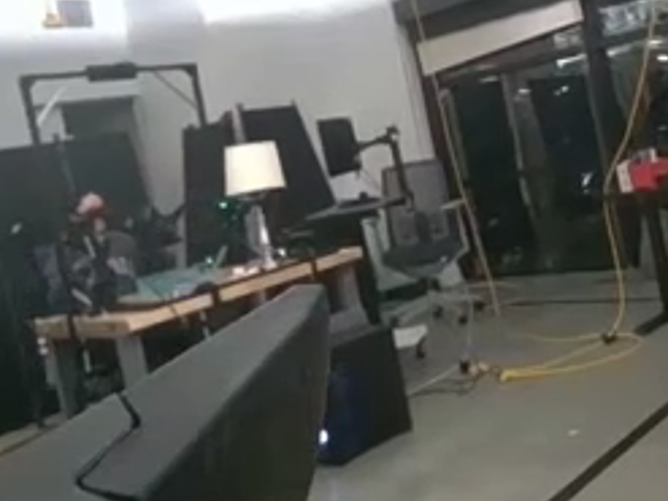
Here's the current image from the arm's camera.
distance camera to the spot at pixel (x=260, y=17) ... 17.6 feet
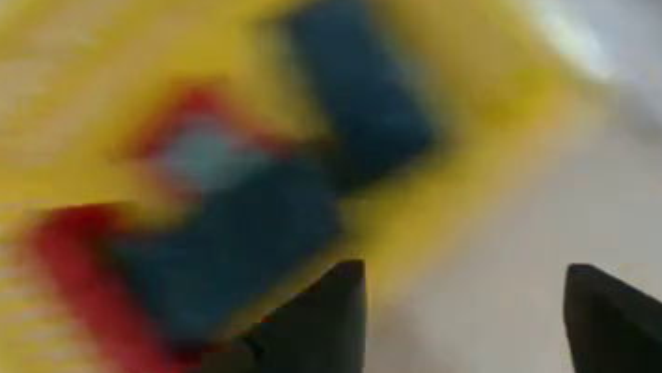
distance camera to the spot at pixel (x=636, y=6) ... 0.6 feet
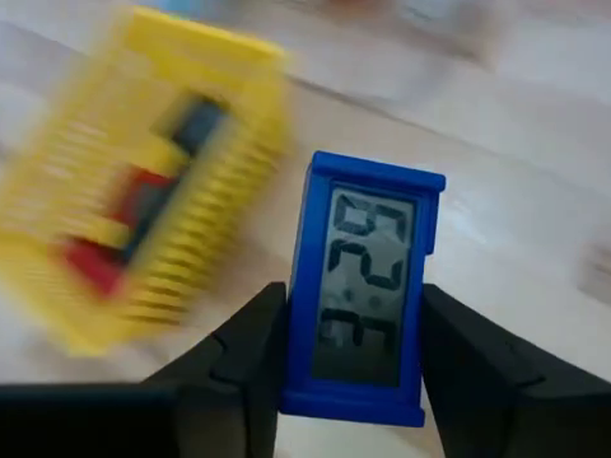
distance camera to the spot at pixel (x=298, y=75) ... 0.8 feet
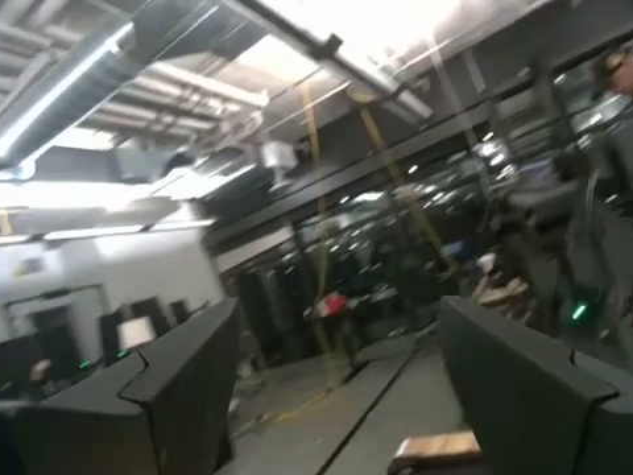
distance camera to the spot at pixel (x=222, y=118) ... 12.9 feet
